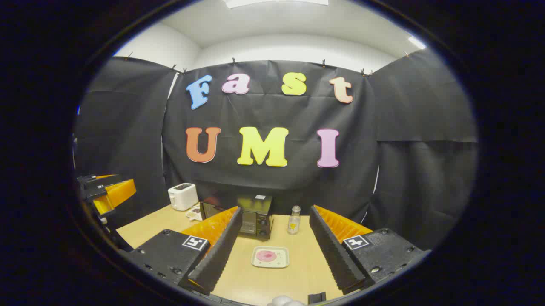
Depth-wise, the spot at pixel <235, 185> or the oven at <254, 219>: which comes first?
[A] the spot at pixel <235, 185> [B] the oven at <254, 219>
[B]
what is distance of the spot at pixel <264, 106> to the camera
[A] 174.2 cm [B] 90.3 cm [C] 335.8 cm
[B]
Which lies at a shorter distance from the camera: the spot at pixel <282, 229> or the spot at pixel <356, 219>?
[A] the spot at pixel <356, 219> [B] the spot at pixel <282, 229>
[B]
Could you work out the distance between the oven at <254, 219> and the spot at pixel <204, 115>?
[A] 49.3 cm [B] 91.0 cm
[B]
